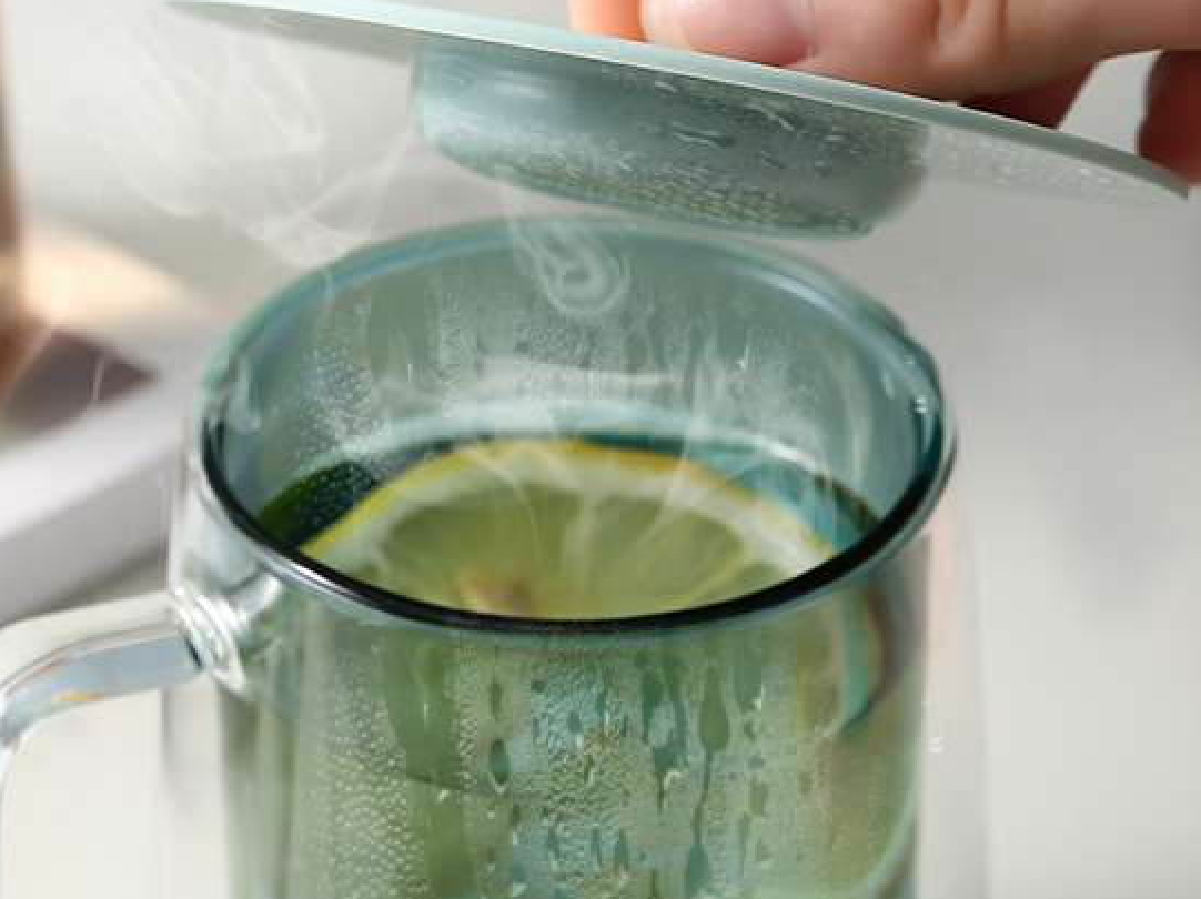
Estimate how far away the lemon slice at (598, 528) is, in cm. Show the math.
Opposite edges: (303, 544), (831, 544)
Real size ≈ 5.9 cm
Size in the image = 831 - 303 = 528 px
Focal length ≈ 4660 px
Depth = focal length · real size / size in the image = 4660 · 5.9 / 528 = 52.1 cm
